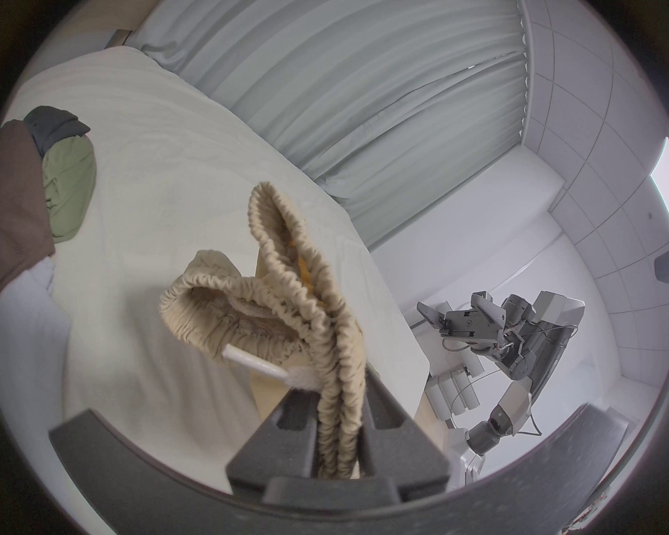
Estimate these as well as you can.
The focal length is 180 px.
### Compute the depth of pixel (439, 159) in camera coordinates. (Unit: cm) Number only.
139

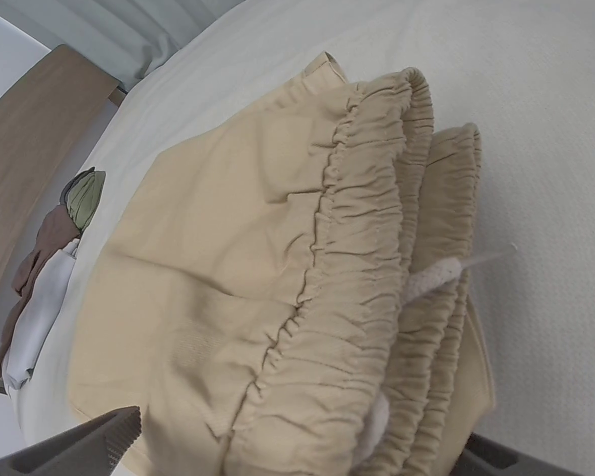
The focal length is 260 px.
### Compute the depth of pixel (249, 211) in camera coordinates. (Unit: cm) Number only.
13

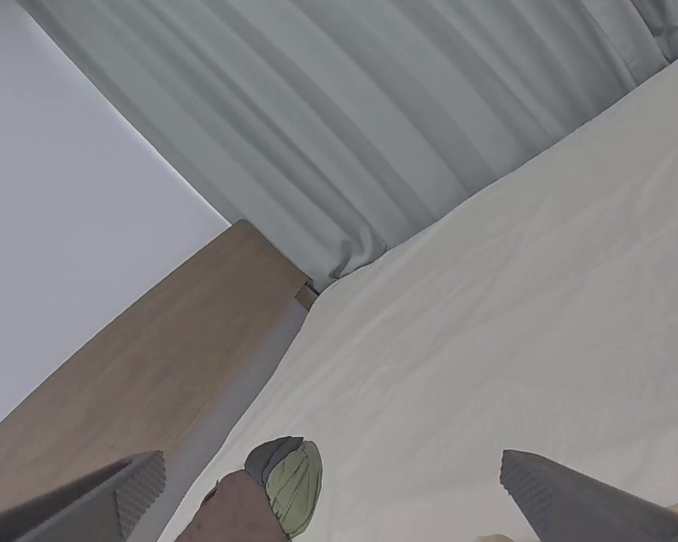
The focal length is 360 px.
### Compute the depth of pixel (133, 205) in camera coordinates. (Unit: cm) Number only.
128

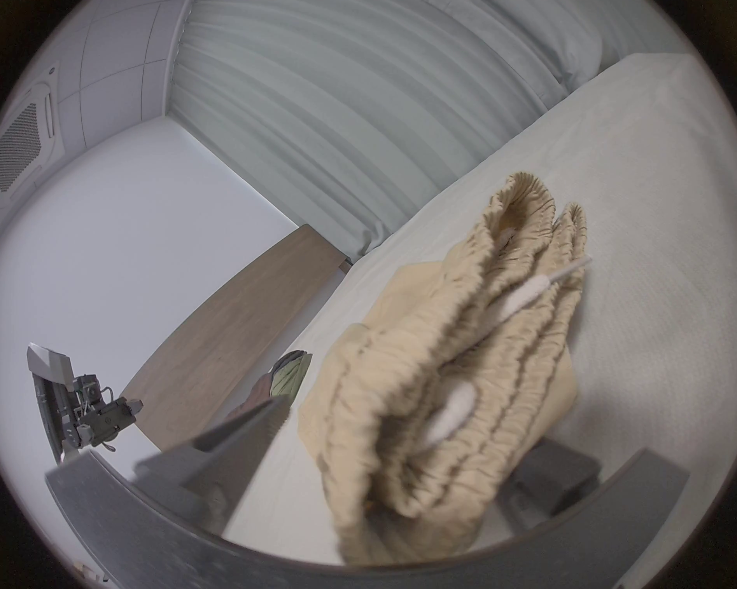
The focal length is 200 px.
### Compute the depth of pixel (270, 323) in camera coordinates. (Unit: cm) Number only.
97

